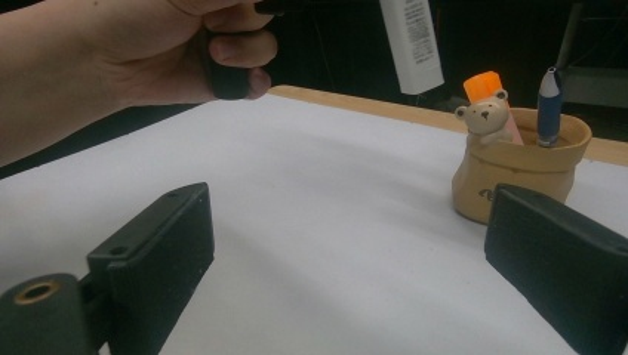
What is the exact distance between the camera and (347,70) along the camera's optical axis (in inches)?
60.54

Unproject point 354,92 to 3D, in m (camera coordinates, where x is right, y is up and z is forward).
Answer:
(0.200, 0.421, 1.595)

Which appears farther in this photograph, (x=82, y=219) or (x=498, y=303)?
(x=82, y=219)

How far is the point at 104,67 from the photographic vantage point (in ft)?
0.61

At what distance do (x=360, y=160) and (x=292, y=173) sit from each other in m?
0.08

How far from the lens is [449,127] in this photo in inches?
17.81

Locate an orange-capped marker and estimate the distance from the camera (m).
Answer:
(483, 85), 0.244 m

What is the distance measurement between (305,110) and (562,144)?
368mm

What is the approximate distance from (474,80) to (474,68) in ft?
5.94

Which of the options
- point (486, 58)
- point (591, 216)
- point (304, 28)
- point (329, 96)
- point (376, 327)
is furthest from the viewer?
point (486, 58)

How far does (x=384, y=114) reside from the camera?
52.2 cm

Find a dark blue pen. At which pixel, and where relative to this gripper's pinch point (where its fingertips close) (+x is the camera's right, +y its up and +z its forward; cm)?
[550, 104], offset (12.8, 4.9, 7.3)

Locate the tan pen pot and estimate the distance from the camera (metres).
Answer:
(519, 173), 0.224 metres

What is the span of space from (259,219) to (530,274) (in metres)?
0.25

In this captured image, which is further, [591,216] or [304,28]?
[304,28]

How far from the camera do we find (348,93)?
1594 millimetres

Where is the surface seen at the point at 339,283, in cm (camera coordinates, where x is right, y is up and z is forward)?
(1.8, -7.7, 23.3)

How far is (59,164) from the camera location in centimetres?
47.2

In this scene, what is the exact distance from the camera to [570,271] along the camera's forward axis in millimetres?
68

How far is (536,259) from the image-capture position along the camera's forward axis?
7.7 centimetres
